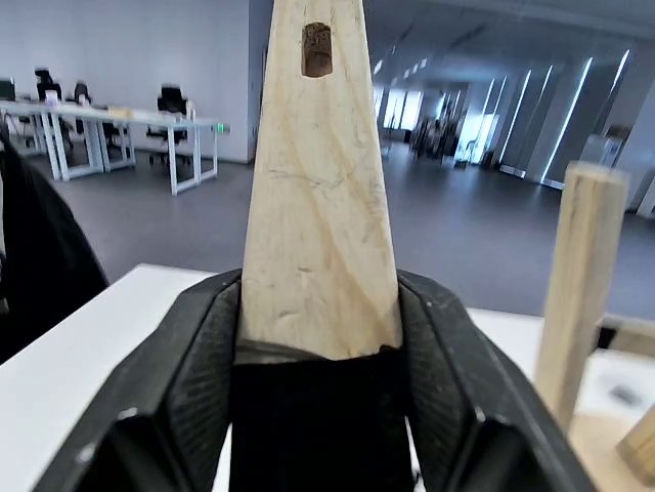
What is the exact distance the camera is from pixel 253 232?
3.29 inches

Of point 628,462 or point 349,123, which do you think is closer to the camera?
point 349,123

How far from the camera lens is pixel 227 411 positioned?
0.073 metres

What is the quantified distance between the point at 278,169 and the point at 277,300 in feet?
0.123

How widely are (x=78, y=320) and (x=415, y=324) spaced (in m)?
0.441

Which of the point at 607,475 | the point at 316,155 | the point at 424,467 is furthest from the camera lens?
the point at 607,475

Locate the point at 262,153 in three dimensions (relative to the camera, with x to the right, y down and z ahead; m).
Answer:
(-0.019, -0.032, 0.090)

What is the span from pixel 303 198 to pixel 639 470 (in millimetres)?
409

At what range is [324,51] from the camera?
0.103m

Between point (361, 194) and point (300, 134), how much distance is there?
0.025 metres

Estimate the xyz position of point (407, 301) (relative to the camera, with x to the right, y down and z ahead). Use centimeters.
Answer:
(2.0, 1.0, 7.5)

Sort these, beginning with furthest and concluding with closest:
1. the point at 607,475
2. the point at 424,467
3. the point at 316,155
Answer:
the point at 607,475, the point at 316,155, the point at 424,467

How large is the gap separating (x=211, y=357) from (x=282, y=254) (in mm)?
30

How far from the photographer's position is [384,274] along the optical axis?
0.259ft

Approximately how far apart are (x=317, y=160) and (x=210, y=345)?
0.183 ft

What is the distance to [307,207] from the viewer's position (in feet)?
0.276

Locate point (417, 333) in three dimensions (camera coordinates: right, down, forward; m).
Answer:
(0.020, 0.016, 0.069)

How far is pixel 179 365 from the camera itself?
55 millimetres

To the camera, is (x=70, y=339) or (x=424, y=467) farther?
(x=70, y=339)

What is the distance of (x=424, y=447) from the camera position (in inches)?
2.52

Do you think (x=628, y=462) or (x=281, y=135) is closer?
(x=281, y=135)

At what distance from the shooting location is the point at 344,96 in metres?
0.092

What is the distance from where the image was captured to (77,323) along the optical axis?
366 mm
